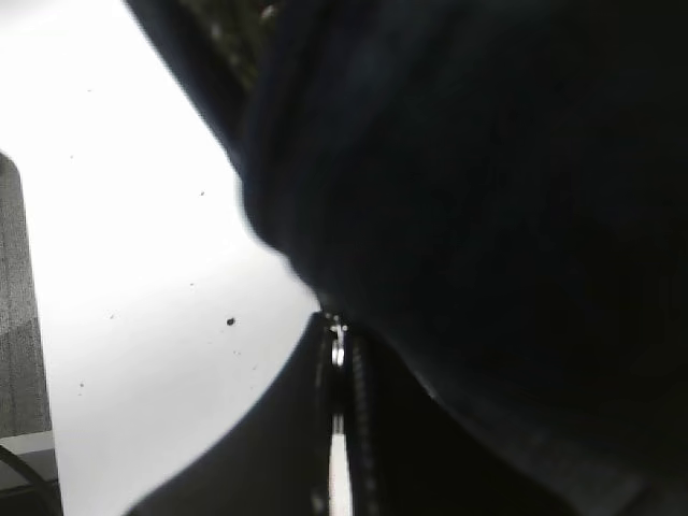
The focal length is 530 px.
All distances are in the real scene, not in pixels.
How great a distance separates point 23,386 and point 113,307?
1.187 metres

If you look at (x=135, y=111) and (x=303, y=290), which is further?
(x=135, y=111)

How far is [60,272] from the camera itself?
0.807ft

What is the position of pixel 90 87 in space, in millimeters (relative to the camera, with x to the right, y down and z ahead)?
(-144, -85, 300)

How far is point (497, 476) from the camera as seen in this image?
0.206ft

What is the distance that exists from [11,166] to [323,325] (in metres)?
0.259

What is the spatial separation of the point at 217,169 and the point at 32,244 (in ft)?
0.323

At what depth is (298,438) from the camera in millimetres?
72

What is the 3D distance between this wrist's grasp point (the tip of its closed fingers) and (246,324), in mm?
97

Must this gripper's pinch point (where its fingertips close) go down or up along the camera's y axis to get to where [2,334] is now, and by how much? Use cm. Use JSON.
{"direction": "down", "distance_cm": 20.7}

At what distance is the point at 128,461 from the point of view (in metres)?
0.198

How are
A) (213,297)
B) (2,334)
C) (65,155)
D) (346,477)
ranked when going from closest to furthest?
1. (346,477)
2. (213,297)
3. (65,155)
4. (2,334)

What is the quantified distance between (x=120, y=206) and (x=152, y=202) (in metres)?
0.017

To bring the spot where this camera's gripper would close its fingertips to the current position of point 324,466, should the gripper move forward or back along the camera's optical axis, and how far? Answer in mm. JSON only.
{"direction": "back", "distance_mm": 56}

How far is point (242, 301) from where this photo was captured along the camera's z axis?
215mm

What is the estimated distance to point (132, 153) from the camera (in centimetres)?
26.8

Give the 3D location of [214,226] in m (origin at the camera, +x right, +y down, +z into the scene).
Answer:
(-0.059, -0.005, 0.235)

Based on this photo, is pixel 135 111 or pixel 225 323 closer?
pixel 225 323

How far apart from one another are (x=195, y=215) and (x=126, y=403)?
84 millimetres

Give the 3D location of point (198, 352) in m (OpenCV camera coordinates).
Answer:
(-0.059, 0.045, 0.210)

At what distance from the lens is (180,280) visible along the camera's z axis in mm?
227

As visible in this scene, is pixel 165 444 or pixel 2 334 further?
pixel 2 334

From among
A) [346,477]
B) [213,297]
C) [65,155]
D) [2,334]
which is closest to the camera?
[346,477]

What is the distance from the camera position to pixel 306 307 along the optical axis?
0.205m

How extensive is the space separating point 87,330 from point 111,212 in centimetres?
5.8

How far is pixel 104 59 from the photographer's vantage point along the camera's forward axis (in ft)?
1.011

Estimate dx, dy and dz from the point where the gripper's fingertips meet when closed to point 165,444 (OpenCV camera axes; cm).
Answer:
(-6.6, 5.1, 7.6)
